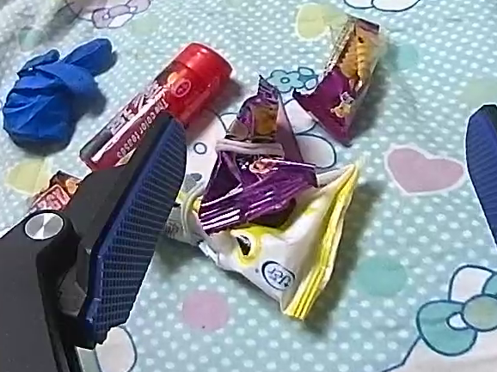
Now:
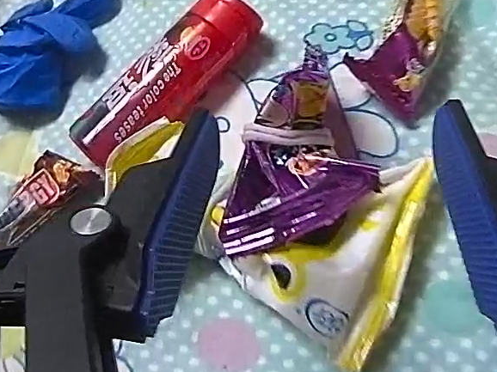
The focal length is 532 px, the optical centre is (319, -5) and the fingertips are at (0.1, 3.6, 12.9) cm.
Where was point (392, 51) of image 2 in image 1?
[329, 87]
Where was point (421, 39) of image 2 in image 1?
[352, 78]
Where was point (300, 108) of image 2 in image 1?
[257, 127]
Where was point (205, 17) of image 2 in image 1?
[187, 64]
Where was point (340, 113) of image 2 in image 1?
[291, 136]
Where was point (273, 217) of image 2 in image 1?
[237, 202]
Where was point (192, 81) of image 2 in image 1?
[177, 113]
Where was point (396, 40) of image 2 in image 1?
[332, 79]
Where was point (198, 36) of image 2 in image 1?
[181, 79]
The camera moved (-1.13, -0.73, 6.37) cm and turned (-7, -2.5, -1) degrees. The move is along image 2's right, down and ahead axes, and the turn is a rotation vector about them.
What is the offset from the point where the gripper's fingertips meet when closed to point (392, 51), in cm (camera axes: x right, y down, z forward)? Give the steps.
Match in image 1: (329, 87)
Lens distortion: small
Corrected for the turn = (329, 87) rotated by (7, 2.5, 1) degrees = (351, 22)
Shift in x = 351 - 392 = -41 px
Pixels from centre = 351 - 319 = 32 px
Depth = (focal length · move right - pixels from centre · move ahead) / shift = (532 · (-1.13) - 32 · 6.37) / (-41) = (-601.16 - 203.84) / (-41) = -805 / (-41) = 19.6 cm
Right of the camera = (x - centre x) · depth / focal length = (392 - 319) · 19.6 / 532 = 2.7 cm
Down from the camera = (y - centre y) · depth / focal length = (51 - (-5)) · 19.6 / 532 = 2.1 cm
From the fingertips = (right, down, depth) - fingertips = (2.7, 2.1, 19.6) - (0.1, 3.6, 12.9) = (2.6, -1.5, 6.7) cm
Would closing now pinch that exact spot? no
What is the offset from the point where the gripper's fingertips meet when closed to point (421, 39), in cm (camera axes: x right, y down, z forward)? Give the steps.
Match in image 1: (352, 78)
Lens distortion: small
Corrected for the turn = (352, 78) rotated by (7, 2.5, 1) degrees = (374, 13)
Shift in x = 374 - 421 = -47 px
Pixels from centre = 374 - 319 = 55 px
Depth = (focal length · move right - pixels from centre · move ahead) / shift = (532 · (-1.13) - 55 · 6.37) / (-47) = (-601.16 - 350.35) / (-47) = -951.51 / (-47) = 20.2 cm
Right of the camera = (x - centre x) · depth / focal length = (421 - 319) · 20.2 / 532 = 3.9 cm
Down from the camera = (y - centre y) · depth / focal length = (39 - (-5)) · 20.2 / 532 = 1.7 cm
From the fingertips = (right, down, depth) - fingertips = (3.9, 1.7, 20.2) - (0.1, 3.6, 12.9) = (3.8, -1.9, 7.3) cm
Would closing now pinch that exact spot? no
